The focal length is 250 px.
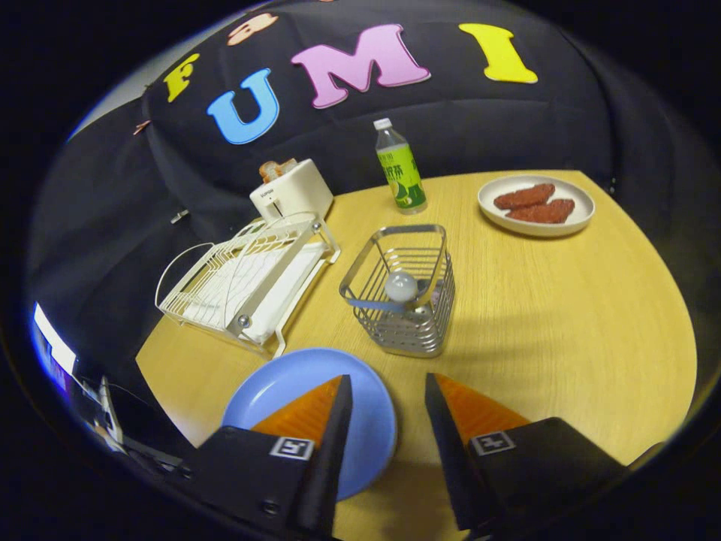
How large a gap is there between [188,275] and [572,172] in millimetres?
1012

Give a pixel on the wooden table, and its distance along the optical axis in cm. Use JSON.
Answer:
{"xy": [577, 315], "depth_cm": 17.0}

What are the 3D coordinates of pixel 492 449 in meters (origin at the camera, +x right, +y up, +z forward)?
(0.040, -0.067, 0.050)

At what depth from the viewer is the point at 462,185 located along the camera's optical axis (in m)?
0.483

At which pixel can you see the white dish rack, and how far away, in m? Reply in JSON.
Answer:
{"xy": [246, 278], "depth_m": 0.499}

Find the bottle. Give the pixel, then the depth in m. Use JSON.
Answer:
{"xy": [401, 167], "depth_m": 0.382}

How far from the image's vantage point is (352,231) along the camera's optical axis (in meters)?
0.496

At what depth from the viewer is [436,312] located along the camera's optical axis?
19.4 centimetres

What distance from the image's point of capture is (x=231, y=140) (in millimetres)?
703

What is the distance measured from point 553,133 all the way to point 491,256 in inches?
22.22

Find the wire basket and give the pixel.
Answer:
[402, 289]

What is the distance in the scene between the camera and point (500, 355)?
0.602 feet

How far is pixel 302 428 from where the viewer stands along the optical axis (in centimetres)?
8.1

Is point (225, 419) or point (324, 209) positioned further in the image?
point (324, 209)

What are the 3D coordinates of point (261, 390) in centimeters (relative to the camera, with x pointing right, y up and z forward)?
(-11.9, -15.6, 23.7)

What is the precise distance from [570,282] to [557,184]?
10.29 inches

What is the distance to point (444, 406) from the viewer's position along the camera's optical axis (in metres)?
0.096

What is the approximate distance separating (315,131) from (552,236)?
695 millimetres

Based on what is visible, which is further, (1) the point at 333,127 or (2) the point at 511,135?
(1) the point at 333,127

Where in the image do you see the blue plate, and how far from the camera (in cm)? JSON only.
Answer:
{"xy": [282, 382], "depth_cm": 24.2}

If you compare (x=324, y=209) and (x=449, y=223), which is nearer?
(x=449, y=223)

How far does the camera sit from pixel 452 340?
22.0cm
